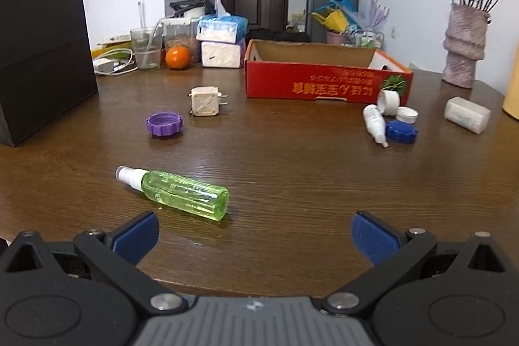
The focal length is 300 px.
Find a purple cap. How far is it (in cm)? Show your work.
Position in the image: (164, 123)
Edges: (145, 124), (182, 124)
Span in pixels = 182 − 145 = 37 px
Physical span ≈ 5.5 cm
Depth = focal length × physical span / span in pixels = 300 × 5.5 / 37 = 44.6 cm
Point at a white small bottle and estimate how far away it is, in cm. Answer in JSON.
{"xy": [375, 123], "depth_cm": 43.3}
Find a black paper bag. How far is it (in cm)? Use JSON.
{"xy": [22, 23], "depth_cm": 36.7}
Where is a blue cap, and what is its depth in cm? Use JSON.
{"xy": [402, 133], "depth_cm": 42.5}
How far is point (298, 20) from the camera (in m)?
4.518
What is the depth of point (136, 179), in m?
0.299
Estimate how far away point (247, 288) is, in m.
0.218
